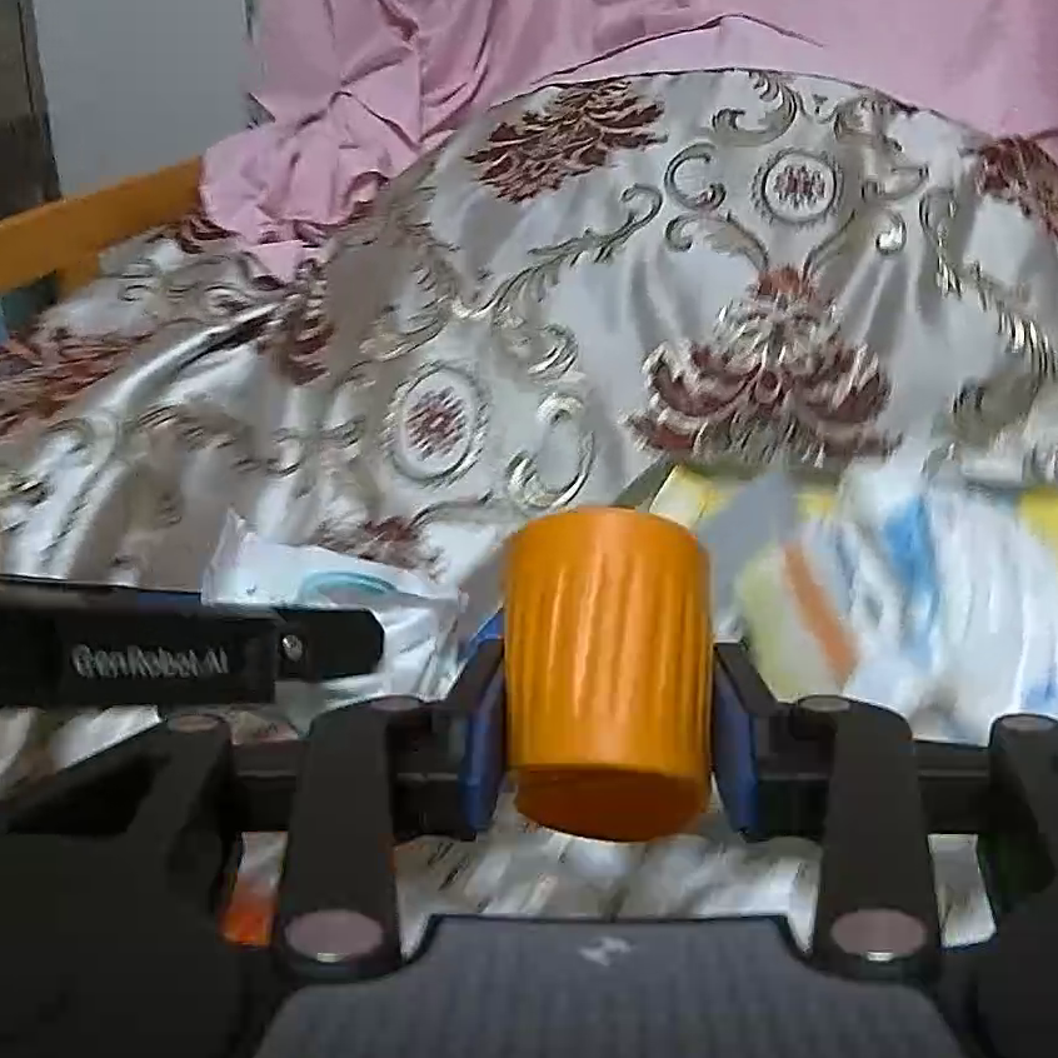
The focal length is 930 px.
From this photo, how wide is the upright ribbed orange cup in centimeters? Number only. 2.8
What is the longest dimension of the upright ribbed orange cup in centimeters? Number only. 4.8
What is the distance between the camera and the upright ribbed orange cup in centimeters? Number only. 11.7
